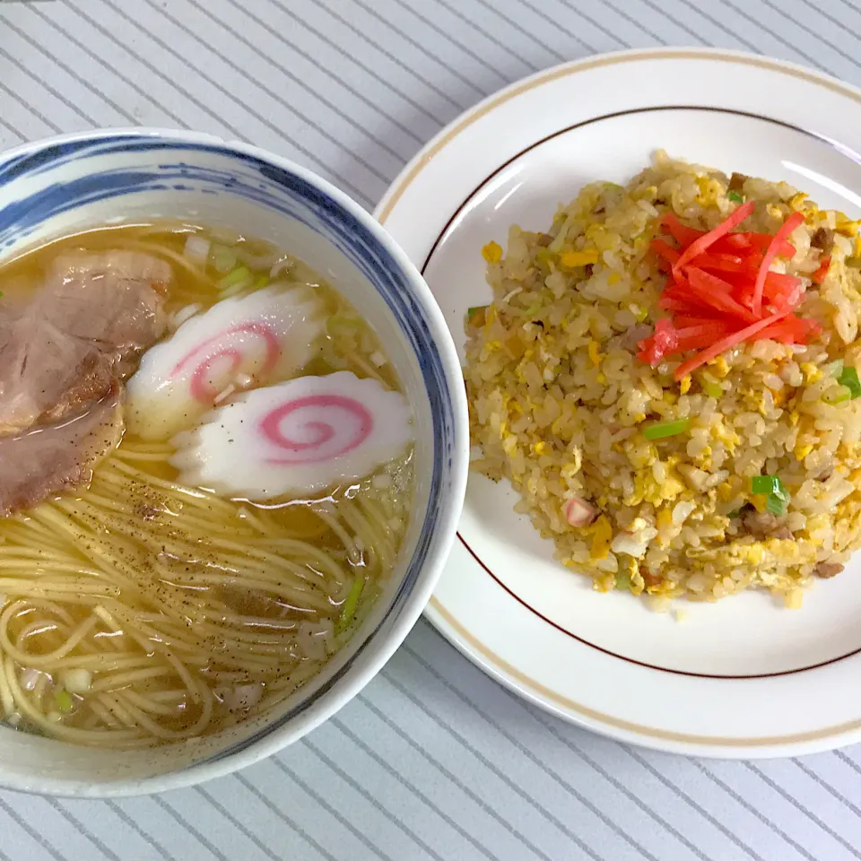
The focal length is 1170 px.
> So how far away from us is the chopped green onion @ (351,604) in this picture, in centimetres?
Looks like 33 cm.
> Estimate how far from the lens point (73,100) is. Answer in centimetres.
Somewhere near 42 cm.
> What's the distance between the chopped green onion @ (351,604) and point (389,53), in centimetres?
Somewhere around 21 cm.
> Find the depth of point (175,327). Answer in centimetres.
Roughly 35 cm.
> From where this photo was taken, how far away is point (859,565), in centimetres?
I'd say 40 cm.
